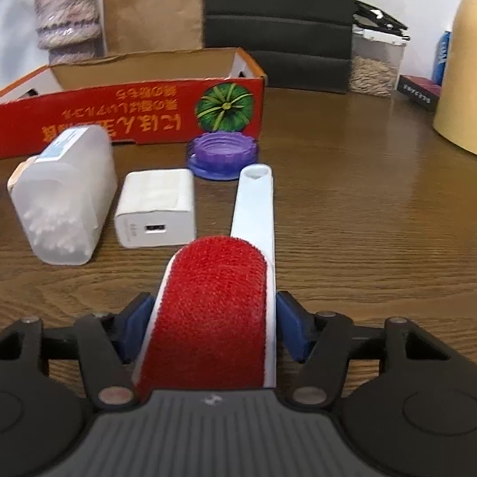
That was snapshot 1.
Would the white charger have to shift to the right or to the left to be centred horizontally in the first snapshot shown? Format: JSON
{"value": "right"}
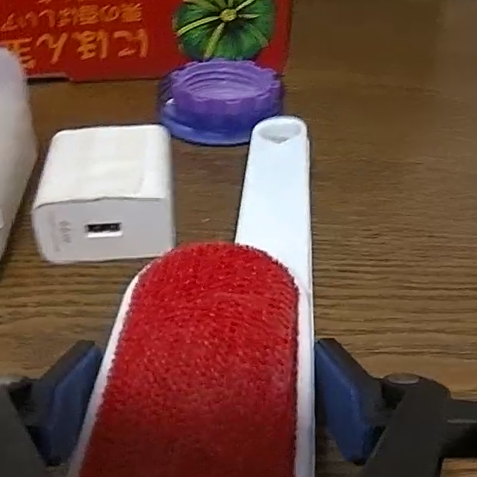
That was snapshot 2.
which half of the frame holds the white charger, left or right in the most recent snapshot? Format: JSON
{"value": "left"}
